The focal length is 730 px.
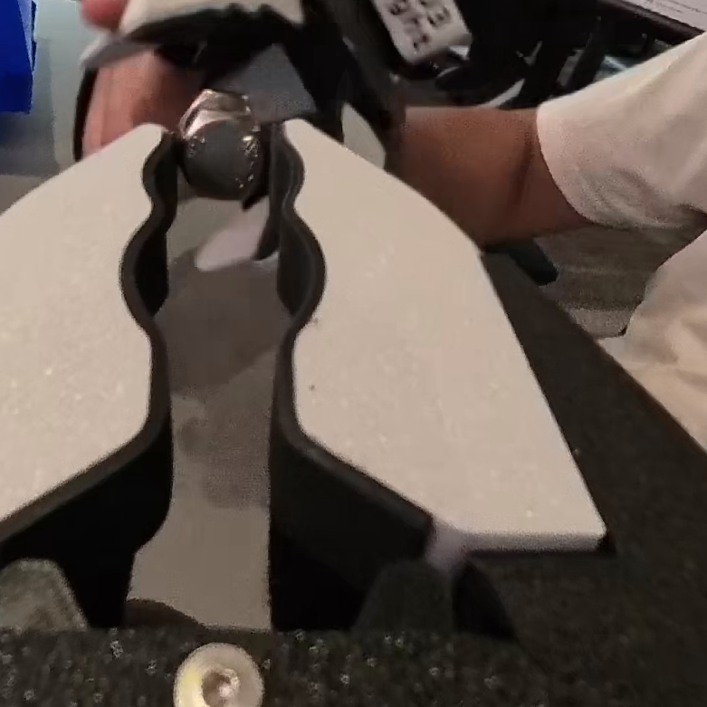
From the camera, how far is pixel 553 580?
0.069 m

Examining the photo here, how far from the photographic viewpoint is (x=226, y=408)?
30.5 cm

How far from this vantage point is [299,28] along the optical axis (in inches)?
8.12

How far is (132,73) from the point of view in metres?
0.225

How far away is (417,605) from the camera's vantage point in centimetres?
6.5

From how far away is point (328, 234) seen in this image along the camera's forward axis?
9.8 cm

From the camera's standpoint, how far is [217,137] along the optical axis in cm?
12.1
